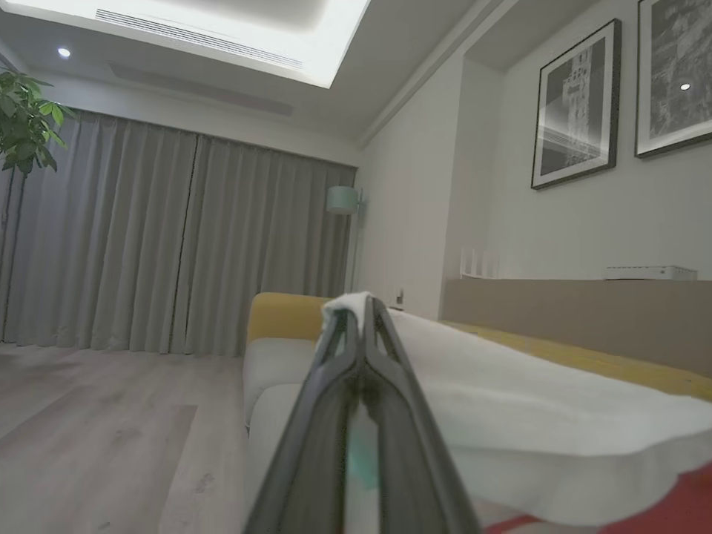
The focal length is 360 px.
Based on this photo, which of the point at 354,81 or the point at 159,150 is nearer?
the point at 354,81

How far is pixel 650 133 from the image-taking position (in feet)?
3.934

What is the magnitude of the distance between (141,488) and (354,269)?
95.26 inches

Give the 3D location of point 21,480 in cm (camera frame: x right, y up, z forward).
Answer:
(-111.0, -70.5, 111.8)

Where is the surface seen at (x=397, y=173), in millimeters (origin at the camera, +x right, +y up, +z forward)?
(306, 686, 2706)

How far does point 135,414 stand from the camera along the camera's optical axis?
1777 millimetres

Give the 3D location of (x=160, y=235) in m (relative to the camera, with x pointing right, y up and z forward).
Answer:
(-1.709, 0.275, 3.181)

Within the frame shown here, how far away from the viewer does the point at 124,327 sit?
120.34 inches

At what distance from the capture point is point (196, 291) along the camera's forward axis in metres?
3.260

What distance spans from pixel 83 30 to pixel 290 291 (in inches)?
96.09

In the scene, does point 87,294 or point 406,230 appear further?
point 87,294

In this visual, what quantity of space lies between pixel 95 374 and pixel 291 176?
89.75 inches

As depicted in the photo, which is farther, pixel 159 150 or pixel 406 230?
pixel 159 150

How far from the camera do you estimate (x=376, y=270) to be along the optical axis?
287.2 centimetres

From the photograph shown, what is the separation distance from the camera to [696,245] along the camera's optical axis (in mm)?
1046

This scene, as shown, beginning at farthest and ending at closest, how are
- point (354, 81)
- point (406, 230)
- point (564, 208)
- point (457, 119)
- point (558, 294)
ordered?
point (354, 81), point (406, 230), point (457, 119), point (564, 208), point (558, 294)

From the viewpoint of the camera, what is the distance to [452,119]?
2.041m

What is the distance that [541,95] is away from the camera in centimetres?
175.3

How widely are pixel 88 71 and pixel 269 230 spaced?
6.197ft

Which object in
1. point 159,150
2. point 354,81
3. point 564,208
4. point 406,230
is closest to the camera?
point 564,208

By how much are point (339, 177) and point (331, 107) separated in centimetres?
72.1

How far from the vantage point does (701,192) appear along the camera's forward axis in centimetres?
105.8

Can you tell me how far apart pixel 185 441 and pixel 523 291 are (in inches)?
61.46
